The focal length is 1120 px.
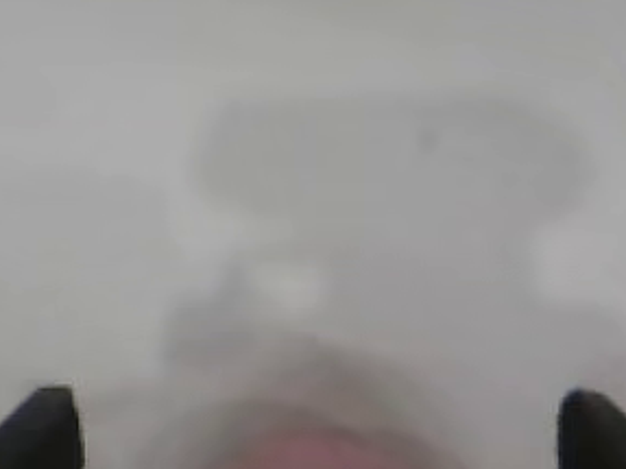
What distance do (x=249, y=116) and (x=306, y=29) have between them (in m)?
0.023

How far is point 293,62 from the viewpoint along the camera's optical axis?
0.805ft

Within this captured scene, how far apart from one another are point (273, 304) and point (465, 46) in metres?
0.070

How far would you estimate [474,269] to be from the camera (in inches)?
9.48

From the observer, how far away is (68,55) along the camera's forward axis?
9.82 inches

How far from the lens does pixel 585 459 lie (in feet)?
0.362

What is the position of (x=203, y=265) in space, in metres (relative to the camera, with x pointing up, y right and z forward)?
(-0.007, -0.024, 0.246)

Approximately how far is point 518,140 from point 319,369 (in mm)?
66

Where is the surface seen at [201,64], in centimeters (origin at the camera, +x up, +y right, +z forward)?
(3.8, -2.5, 24.7)

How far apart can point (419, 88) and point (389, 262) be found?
3.9 cm

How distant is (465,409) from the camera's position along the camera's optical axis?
24.1 cm

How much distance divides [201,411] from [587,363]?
8.3cm

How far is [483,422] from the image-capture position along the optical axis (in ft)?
0.788

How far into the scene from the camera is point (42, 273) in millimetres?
247

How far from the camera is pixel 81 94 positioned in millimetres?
249

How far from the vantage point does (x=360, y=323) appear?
244 millimetres

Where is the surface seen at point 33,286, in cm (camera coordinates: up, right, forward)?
(-1.1, -6.1, 24.7)

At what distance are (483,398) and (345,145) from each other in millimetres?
62
